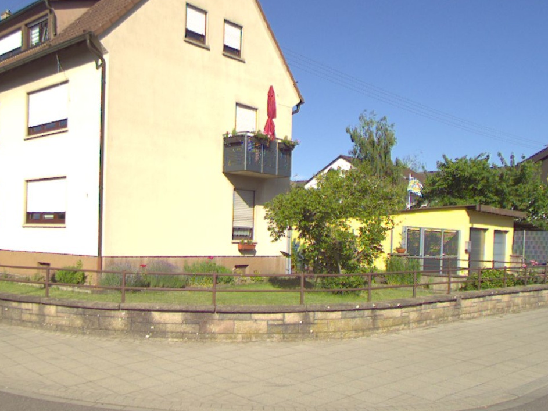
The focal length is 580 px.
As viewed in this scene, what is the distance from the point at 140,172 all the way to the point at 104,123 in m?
1.70

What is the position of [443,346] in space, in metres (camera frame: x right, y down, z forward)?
(2.39, 1.95, 8.65)

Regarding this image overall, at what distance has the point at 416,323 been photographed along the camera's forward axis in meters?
10.3

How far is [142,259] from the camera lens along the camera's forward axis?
636 inches

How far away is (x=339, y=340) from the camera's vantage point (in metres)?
8.54

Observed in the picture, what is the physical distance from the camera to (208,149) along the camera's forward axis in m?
18.4

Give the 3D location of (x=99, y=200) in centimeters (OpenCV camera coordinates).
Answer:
(-481, -14, 1540)

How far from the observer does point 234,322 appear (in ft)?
27.0

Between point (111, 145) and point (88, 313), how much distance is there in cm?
797

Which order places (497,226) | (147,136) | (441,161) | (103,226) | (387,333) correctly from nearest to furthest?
(387,333)
(103,226)
(147,136)
(497,226)
(441,161)

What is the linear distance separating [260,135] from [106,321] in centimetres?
1129

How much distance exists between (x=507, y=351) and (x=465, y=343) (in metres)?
0.56

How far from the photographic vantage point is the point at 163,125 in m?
16.9

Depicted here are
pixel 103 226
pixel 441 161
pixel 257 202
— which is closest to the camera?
pixel 103 226

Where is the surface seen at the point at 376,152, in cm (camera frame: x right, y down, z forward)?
(786, -396, 4783)

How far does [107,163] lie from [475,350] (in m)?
10.4

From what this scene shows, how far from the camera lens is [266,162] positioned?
19168 millimetres

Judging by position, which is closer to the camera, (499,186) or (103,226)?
(103,226)

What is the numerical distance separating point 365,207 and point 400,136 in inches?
1292

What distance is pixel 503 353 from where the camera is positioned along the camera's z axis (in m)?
8.54

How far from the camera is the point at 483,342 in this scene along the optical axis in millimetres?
9210

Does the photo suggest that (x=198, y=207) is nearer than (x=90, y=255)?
No

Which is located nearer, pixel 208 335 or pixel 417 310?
pixel 208 335
